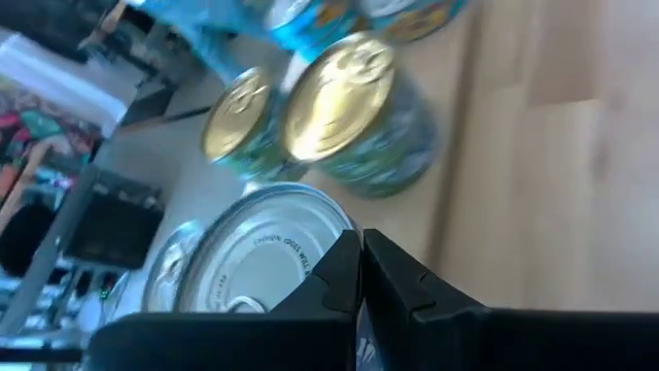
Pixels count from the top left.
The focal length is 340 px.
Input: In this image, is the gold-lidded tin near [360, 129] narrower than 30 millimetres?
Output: Nope
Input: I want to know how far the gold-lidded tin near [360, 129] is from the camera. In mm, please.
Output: Approx. 171 millimetres
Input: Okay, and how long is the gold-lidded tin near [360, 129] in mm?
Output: Approx. 100 millimetres
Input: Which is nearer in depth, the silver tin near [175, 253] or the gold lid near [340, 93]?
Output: The gold lid
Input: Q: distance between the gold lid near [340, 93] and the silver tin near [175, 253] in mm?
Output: Approx. 165 millimetres
